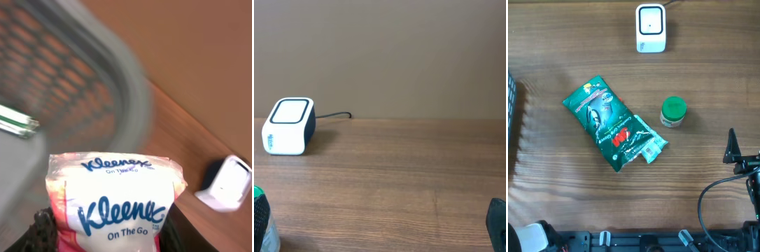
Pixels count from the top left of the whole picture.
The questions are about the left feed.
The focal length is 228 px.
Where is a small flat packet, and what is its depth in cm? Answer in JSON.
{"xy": [0, 116], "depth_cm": 34.8}
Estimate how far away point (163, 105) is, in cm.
60.3
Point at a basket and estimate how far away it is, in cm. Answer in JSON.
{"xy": [127, 105], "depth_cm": 21.1}
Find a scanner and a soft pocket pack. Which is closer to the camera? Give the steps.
Scanner: at (227, 183), depth ≈ 53.6 cm
Soft pocket pack: at (111, 202), depth ≈ 7.1 cm
Depths: 7.1 < 53.6
Answer: soft pocket pack
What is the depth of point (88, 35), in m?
0.20
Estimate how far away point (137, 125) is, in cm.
20.0
